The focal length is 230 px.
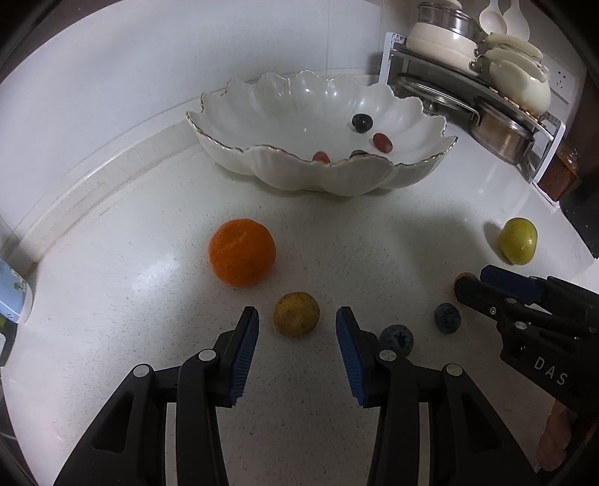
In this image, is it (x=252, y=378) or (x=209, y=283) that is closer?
(x=252, y=378)

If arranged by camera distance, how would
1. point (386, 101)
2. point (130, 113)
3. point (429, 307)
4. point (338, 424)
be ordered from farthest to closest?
point (386, 101), point (130, 113), point (429, 307), point (338, 424)

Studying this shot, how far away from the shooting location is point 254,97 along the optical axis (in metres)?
0.26

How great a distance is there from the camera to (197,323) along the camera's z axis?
5.48 inches

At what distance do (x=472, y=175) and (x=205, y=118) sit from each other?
35.6 centimetres

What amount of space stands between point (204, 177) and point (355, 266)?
0.18 metres

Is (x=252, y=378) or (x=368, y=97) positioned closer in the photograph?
(x=252, y=378)

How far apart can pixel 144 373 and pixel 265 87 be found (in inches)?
13.75

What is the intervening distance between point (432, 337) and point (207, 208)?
21.3 cm

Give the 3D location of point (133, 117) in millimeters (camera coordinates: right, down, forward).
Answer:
(-202, -169, 193)

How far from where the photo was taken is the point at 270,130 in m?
0.27

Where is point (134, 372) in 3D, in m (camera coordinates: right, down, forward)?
(-0.060, 0.044, 0.061)

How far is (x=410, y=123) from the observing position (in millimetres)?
236

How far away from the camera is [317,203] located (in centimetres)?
20.1

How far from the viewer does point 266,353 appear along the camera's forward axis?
130 millimetres

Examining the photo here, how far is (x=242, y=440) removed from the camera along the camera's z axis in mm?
98

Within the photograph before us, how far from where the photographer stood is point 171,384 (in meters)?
0.06
